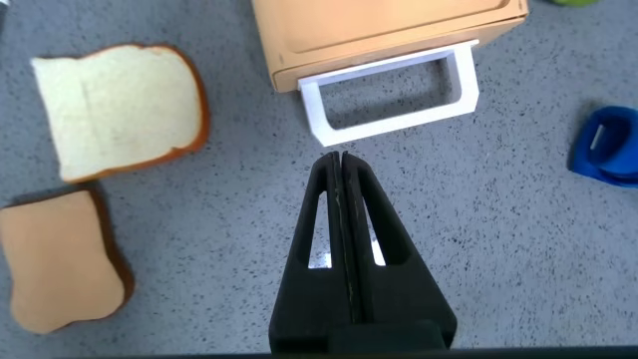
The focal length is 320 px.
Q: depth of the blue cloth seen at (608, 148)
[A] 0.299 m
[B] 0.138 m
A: [A] 0.299 m
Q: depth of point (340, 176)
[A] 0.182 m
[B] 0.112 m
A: [B] 0.112 m
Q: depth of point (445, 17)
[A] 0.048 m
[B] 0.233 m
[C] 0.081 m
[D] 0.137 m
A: [B] 0.233 m
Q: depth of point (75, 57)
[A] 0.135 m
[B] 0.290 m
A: [B] 0.290 m
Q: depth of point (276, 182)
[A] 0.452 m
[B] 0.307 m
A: [B] 0.307 m
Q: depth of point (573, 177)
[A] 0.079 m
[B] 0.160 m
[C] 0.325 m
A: [C] 0.325 m
